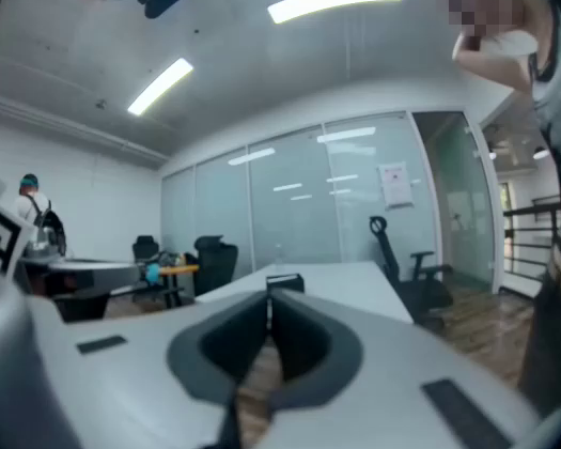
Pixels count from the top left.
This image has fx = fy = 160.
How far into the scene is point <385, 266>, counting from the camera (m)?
about 1.35 m
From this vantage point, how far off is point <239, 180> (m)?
about 2.19 m
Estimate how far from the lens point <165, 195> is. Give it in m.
about 2.88 m
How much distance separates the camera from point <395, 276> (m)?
about 1.15 m
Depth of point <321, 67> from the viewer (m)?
about 1.76 m
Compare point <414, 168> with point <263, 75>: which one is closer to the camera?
point <414, 168>
